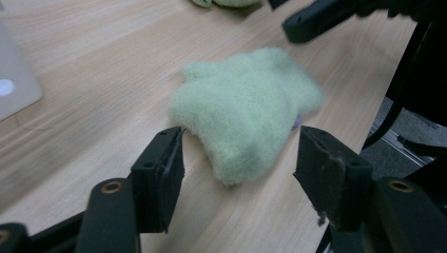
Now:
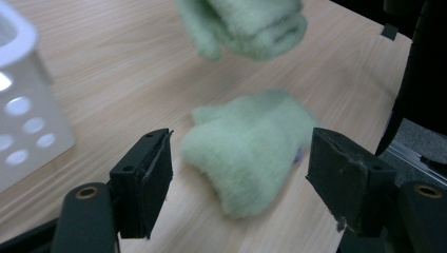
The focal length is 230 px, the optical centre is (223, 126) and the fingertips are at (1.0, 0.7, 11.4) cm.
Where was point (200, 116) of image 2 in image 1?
[192, 72]
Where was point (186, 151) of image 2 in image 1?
[175, 109]
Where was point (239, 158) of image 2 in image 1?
[235, 119]
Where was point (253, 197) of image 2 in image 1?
[249, 162]
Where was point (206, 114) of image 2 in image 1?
[198, 70]
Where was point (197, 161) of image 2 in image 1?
[188, 121]
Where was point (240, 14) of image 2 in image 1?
out of view
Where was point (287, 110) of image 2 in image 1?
[287, 72]
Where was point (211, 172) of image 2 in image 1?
[203, 133]
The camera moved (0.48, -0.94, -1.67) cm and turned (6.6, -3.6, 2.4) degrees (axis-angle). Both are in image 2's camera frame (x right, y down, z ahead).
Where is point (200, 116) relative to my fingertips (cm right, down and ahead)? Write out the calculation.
In image 1: (192, 72)
Lens distortion: small
Without the rotation = (192, 72) rotated by (-6.6, 3.6, -2.4) degrees = (205, 101)
Parallax in y = 101 - 116 = -15 px
Pixels from centre = 101 - 126 = -25 px
Depth = (focal length * move down - pixels from centre * move ahead) / parallax = (230 * (-0.94) - (-25) * (-1.67)) / (-15) = (-216.2 - 41.75) / (-15) = -257.95 / (-15) = 17.2 cm
Right of the camera = (x - centre x) * depth / focal length = (200 - 223) * 17.2 / 230 = -1.7 cm
Down from the camera = (y - centre y) * depth / focal length = (116 - 126) * 17.2 / 230 = -0.7 cm
Offset = (right, down, depth) - fingertips = (-1.7, -0.7, 17.2) - (1.0, 0.7, 11.4) = (-2.7, -1.4, 5.8) cm
Would closing now pinch that exact spot? no
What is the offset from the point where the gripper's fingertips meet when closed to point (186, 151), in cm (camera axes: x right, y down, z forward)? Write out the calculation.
In image 1: (175, 109)
Lens distortion: small
Without the rotation = (175, 109) rotated by (-6.6, 3.6, -2.4) degrees = (190, 137)
Parallax in y = 137 - 151 = -14 px
Pixels from centre = 137 - 126 = 11 px
Depth = (focal length * move down - pixels from centre * move ahead) / parallax = (230 * (-0.94) - 11 * (-1.67)) / (-14) = (-216.2 - (-18.37)) / (-14) = -197.83 / (-14) = 14.1 cm
Right of the camera = (x - centre x) * depth / focal length = (186 - 223) * 14.1 / 230 = -2.3 cm
Down from the camera = (y - centre y) * depth / focal length = (151 - 126) * 14.1 / 230 = 1.5 cm
Offset = (right, down, depth) - fingertips = (-2.3, 1.5, 14.1) - (1.0, 0.7, 11.4) = (-3.3, 0.8, 2.7) cm
Would closing now pinch that exact spot? no
